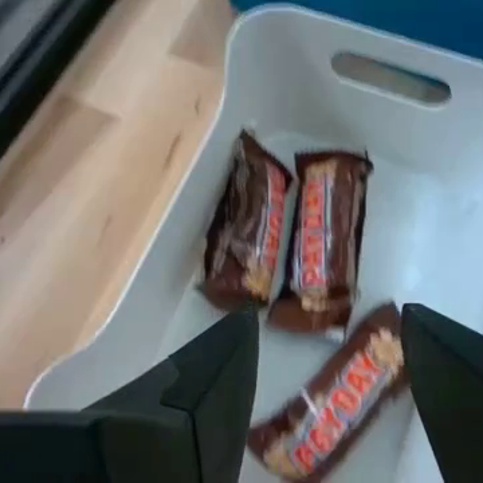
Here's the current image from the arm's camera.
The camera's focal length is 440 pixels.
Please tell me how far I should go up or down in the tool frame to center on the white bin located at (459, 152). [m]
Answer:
up 0.025 meters
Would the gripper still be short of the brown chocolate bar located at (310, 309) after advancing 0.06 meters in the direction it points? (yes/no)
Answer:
yes
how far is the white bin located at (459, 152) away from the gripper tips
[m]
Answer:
0.146 meters
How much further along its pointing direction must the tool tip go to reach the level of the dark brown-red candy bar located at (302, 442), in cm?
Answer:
4.3 centimeters
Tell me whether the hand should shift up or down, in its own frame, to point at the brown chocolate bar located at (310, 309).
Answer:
down
